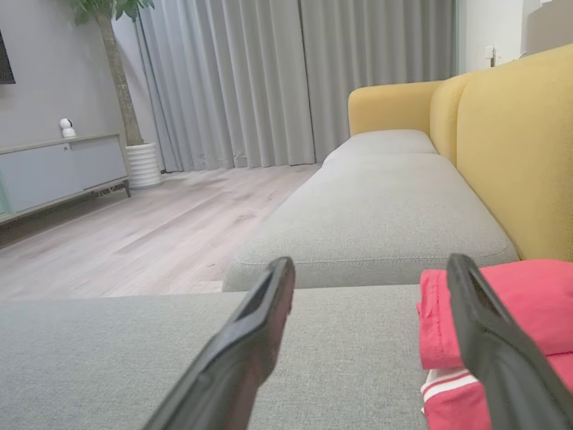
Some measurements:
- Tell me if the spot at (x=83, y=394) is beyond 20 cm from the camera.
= yes
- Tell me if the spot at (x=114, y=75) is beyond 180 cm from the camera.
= yes
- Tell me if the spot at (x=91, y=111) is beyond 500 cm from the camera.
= no
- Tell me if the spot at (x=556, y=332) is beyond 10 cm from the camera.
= yes
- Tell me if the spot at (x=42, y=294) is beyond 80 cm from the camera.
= yes
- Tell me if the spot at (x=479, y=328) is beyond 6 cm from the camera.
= yes
